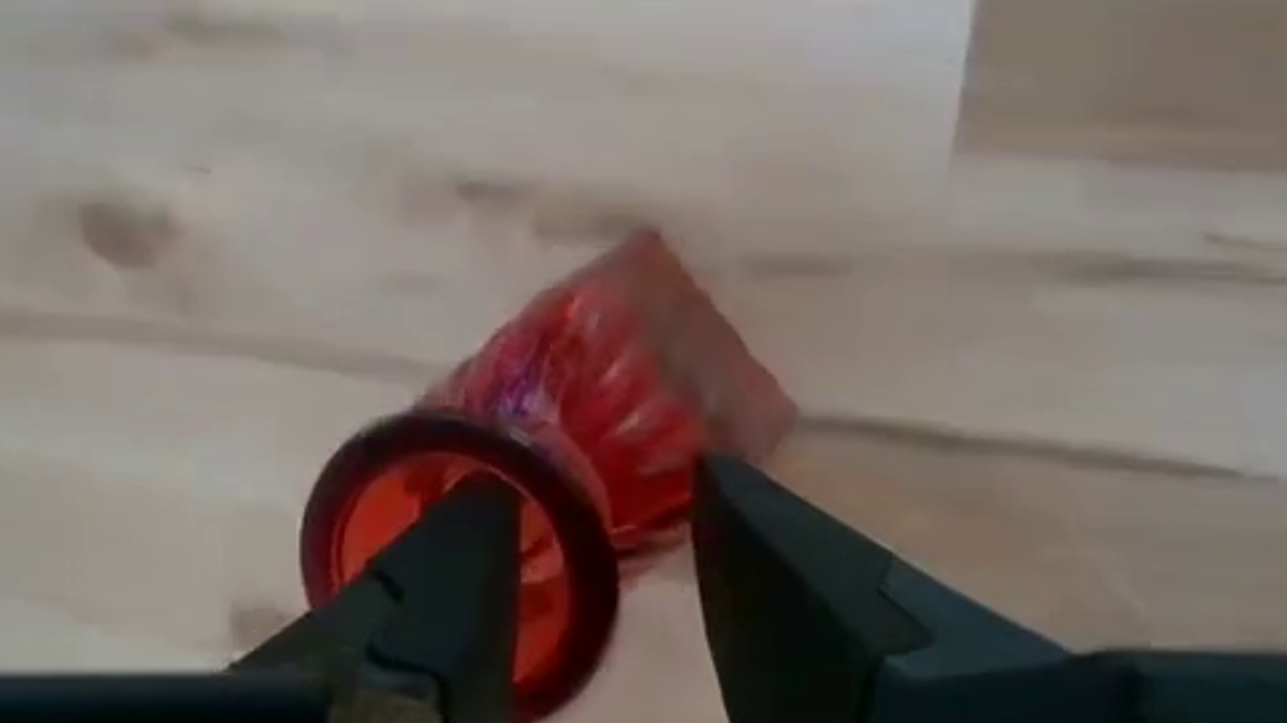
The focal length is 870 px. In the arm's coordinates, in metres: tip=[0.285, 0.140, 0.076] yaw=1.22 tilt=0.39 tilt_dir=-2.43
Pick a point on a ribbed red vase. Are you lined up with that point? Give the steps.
Ribbed red vase: pixel (612, 385)
Where the gripper would land: (609, 490)
Error right in the picture ≈ -0.003 m
Error up in the picture ≈ 0.009 m
Picture right, in the arm's axes = (cos(yaw), sin(yaw)) = (cos(1.22), sin(1.22)) = (0.344, 0.939)
Picture up, in the arm's axes = (-sin(yaw), cos(yaw)) = (-0.939, 0.344)
Move = error right × picture right + error up × picture up = -0.003 × (0.344, 0.939) + 0.009 × (-0.939, 0.344) = (-0.009, 0.000) m
Target = tip + move = (0.285, 0.140) + (-0.009, 0.000) = (0.276, 0.140) m
Distance to move = √((-0.009)² + 0.000²) = 0.009 m
Lined up (within 0.02 m)? 0.009 < 0.02, so yes
